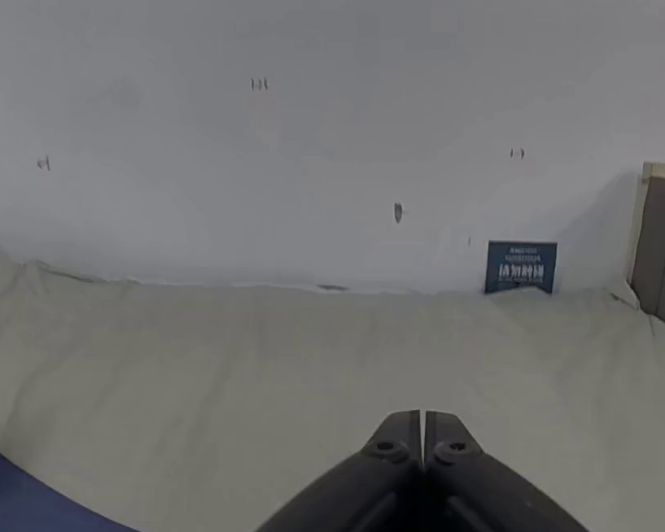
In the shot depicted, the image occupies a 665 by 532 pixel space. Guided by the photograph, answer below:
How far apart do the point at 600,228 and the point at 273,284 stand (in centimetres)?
83.4

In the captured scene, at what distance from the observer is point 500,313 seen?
0.914m

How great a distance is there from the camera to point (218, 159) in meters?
1.078

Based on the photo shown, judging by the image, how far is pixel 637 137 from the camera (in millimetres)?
940

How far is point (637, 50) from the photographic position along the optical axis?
0.873 metres

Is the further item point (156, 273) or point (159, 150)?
point (156, 273)

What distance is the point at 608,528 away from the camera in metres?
0.362

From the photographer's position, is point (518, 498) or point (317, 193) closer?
point (518, 498)

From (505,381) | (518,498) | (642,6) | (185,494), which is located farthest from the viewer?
(642,6)

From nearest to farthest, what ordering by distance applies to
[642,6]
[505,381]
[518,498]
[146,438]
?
[518,498]
[146,438]
[505,381]
[642,6]

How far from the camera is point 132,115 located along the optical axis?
3.517ft

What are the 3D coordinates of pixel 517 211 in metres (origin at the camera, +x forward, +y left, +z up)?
(1.034, -0.438, 0.128)

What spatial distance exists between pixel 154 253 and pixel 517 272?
3.034ft

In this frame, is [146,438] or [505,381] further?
[505,381]

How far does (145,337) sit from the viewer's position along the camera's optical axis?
0.799 m

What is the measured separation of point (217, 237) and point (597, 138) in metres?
0.967

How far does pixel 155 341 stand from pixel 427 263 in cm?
63.8

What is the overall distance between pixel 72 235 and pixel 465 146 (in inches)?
42.33

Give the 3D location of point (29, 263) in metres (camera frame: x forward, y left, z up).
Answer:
(1.085, 0.812, -0.014)

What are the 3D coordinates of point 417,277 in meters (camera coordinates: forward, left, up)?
(1.108, -0.203, -0.030)

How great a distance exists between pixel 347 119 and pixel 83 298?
720 millimetres

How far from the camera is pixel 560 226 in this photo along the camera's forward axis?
1031mm

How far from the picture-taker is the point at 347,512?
75 mm
